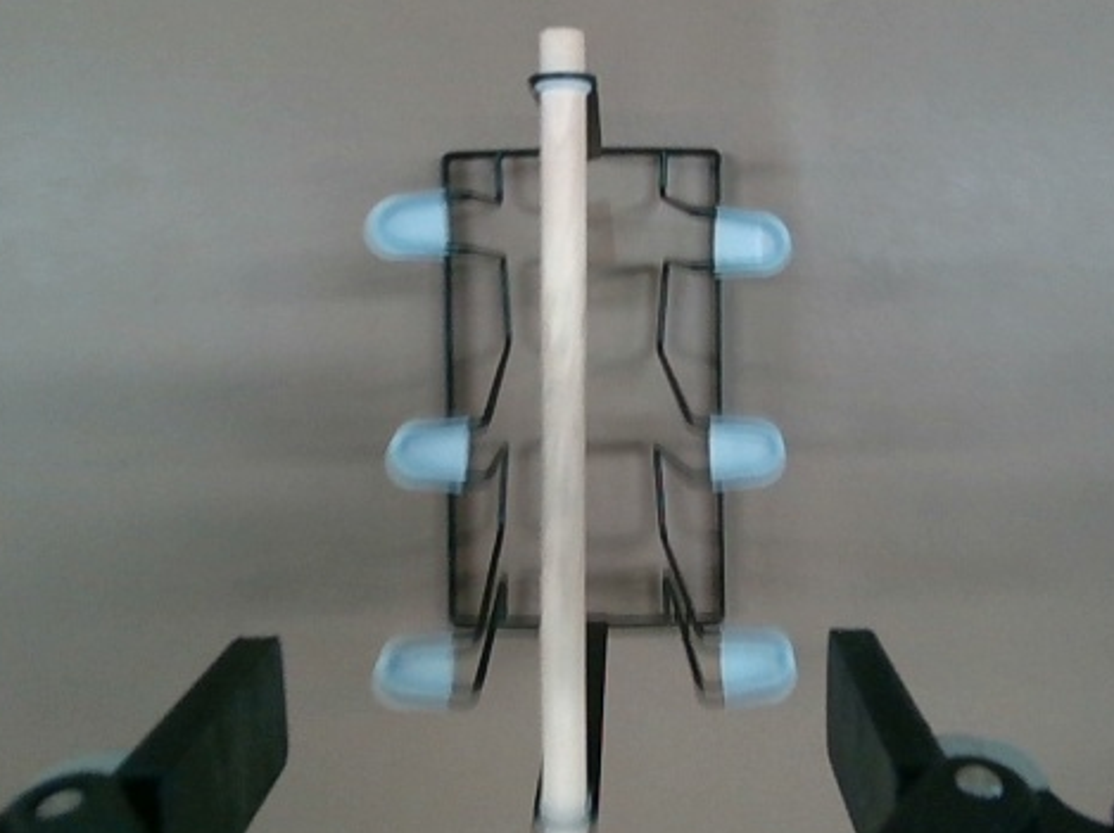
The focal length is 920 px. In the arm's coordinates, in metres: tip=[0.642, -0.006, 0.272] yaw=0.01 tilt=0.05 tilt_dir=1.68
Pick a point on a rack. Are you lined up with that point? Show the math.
Rack: pixel (578, 435)
Spot straight below the gripper: (583, 512)
Offset right in the picture ≈ -0.002 m
Offset up in the picture ≈ 0.021 m
Picture right, in the arm's axes = (cos(yaw), sin(yaw)) = (cos(0.01), sin(0.01)) = (1.000, 0.010)
Picture up, in the arm's axes = (-sin(yaw), cos(yaw)) = (-0.010, 1.000)
Move = offset right · picture right + offset up · picture up = -0.002 · (1.000, 0.010) + 0.021 · (-0.010, 1.000) = (-0.002, 0.021) m
New position = tip + move = (0.642, -0.006) + (-0.002, 0.021) = (0.640, 0.015) m
Distance to move = √((-0.002)² + 0.021²) = 0.021 m
Lined up (within 0.02 m)? 0.021 ≥ 0.02, so no
